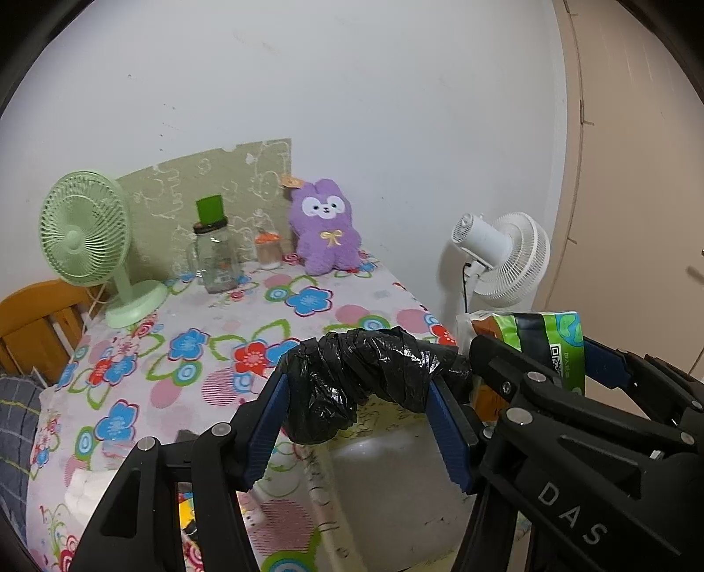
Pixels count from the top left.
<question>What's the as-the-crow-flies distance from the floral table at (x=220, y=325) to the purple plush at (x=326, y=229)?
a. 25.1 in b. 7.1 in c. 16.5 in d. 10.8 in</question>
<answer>d. 10.8 in</answer>
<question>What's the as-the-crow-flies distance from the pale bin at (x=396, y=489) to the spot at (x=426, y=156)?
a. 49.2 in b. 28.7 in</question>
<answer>b. 28.7 in</answer>
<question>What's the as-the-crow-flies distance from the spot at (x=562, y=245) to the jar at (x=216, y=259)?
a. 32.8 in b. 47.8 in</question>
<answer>b. 47.8 in</answer>
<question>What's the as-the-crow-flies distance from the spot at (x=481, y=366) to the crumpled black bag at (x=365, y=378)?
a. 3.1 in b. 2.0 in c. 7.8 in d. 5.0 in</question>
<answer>b. 2.0 in</answer>
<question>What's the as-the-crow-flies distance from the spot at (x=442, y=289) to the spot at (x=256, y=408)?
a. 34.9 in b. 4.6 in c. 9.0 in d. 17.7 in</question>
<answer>a. 34.9 in</answer>
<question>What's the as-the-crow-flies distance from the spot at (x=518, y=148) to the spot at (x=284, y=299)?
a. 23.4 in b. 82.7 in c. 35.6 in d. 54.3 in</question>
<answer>c. 35.6 in</answer>
